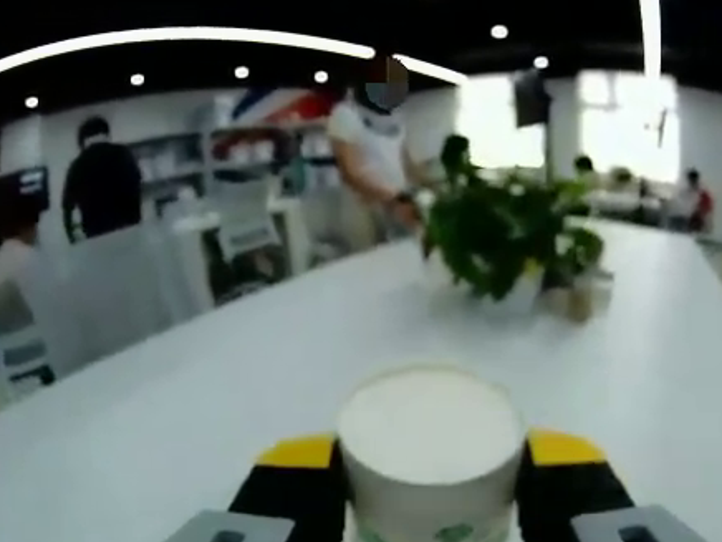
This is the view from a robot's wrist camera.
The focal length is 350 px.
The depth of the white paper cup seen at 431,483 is 68 millimetres.
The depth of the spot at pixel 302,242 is 2692 millimetres.
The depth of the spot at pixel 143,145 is 3842 millimetres.
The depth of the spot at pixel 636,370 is 427 millimetres.
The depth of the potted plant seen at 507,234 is 543 millimetres.
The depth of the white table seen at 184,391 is 532 millimetres.
